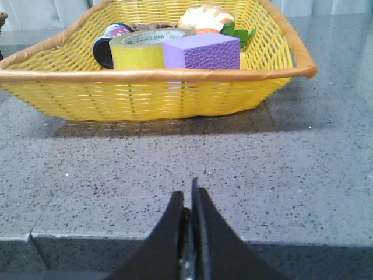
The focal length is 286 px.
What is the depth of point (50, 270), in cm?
20.2
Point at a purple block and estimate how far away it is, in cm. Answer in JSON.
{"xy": [201, 52], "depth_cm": 26.4}
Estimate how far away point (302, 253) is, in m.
0.174
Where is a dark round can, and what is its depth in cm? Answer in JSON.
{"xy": [103, 52], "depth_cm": 41.1}
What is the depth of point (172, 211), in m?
0.094
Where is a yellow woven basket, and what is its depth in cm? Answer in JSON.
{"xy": [152, 96], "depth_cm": 26.3}
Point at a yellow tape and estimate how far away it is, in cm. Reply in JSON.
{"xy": [140, 52], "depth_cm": 32.2}
